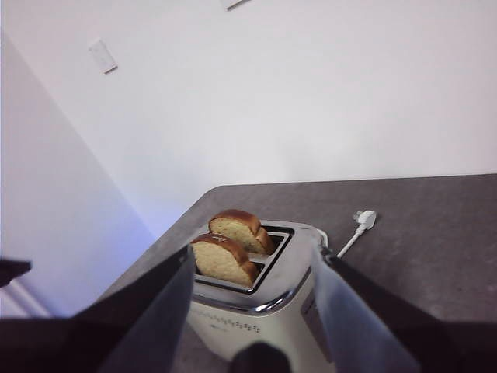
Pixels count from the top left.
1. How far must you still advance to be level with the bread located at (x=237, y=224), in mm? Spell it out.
three hundred forty-nine millimetres
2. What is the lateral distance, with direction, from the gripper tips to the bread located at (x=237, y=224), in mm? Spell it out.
twenty-six millimetres left
